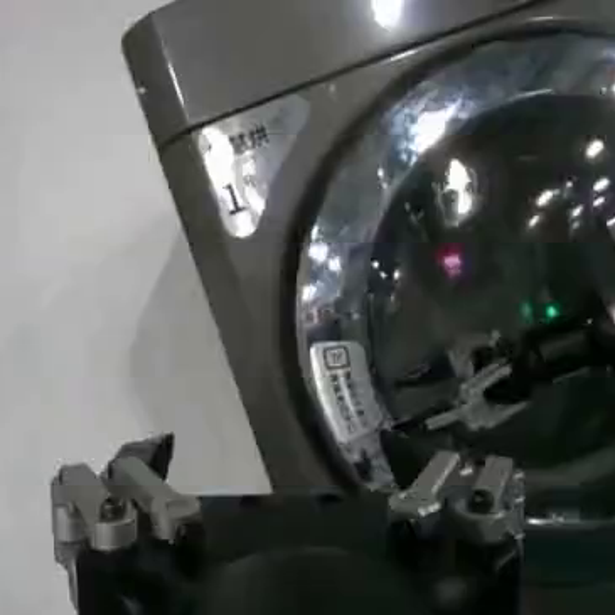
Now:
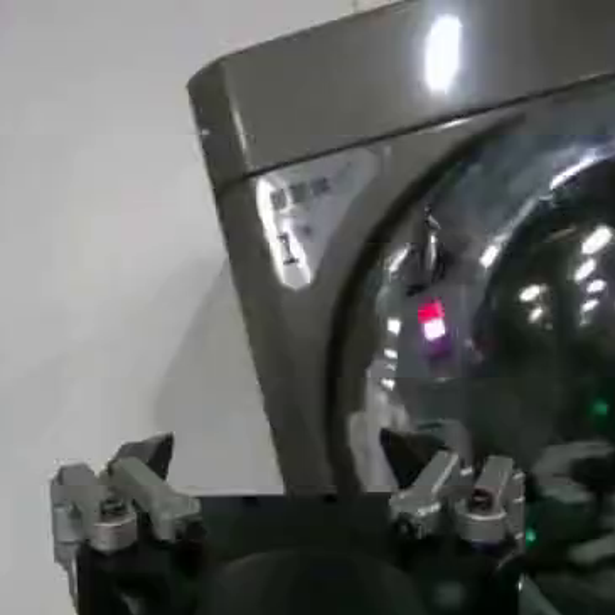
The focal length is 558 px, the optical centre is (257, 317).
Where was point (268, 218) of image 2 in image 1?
[211, 170]
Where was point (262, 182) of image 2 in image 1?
[202, 136]
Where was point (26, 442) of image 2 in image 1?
[7, 410]
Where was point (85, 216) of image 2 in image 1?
[40, 182]
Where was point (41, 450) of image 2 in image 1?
[23, 417]
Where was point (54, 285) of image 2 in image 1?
[17, 255]
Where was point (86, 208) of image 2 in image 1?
[41, 174]
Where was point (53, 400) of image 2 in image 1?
[29, 367]
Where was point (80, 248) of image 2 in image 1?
[39, 215]
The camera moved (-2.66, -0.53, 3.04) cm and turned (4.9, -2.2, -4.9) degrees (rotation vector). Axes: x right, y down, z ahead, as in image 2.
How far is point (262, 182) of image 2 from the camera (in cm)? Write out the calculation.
Match in image 1: (202, 136)
Lens distortion: small
With the camera's turn undone = (202, 136) rotated by (-4.9, 2.2, 4.9) degrees = (238, 185)
Shift in x = 238 - 262 = -24 px
Pixels from centre = 238 - 257 = -19 px
Depth = (focal length * move right - pixels from centre * move ahead) / shift = (558 * (-2.66) - (-19) * 3.04) / (-24) = (-1484.28 - (-57.76)) / (-24) = -1426.52 / (-24) = 59.4 cm
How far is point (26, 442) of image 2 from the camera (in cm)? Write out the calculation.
Match in image 1: (7, 410)
Lens distortion: small
With the camera's turn undone = (7, 410) rotated by (-4.9, 2.2, 4.9) degrees = (19, 437)
Shift in x = 19 - 26 = -7 px, too small to triangulate
Estimated depth ~ 125.5 cm
